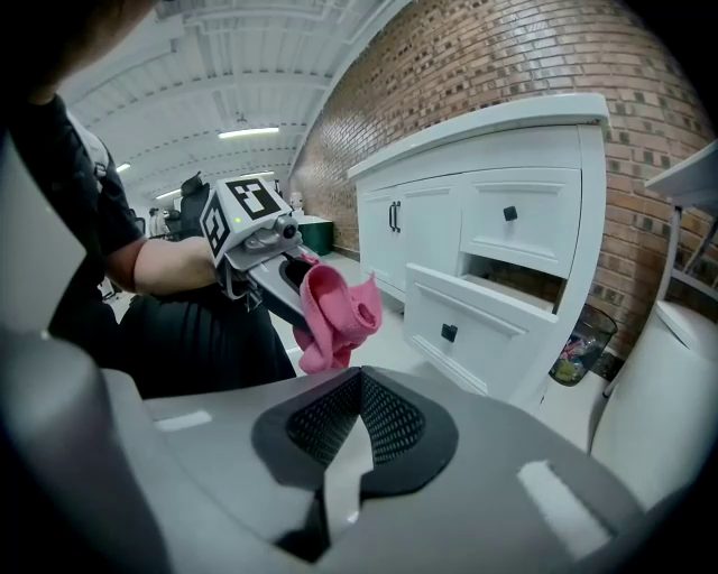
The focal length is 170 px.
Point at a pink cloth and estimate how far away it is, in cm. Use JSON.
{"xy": [334, 314], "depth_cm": 13.7}
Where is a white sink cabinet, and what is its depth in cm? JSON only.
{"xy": [482, 213], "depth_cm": 36.3}
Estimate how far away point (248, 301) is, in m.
0.194
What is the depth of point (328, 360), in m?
0.130
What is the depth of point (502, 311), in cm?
20.2
